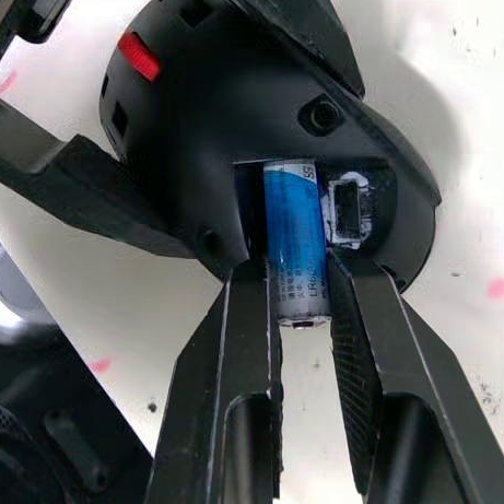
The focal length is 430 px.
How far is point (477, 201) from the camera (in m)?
0.11
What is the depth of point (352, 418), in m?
0.07
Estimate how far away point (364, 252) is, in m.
0.10
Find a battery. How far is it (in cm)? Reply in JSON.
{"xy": [293, 208], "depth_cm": 9.9}
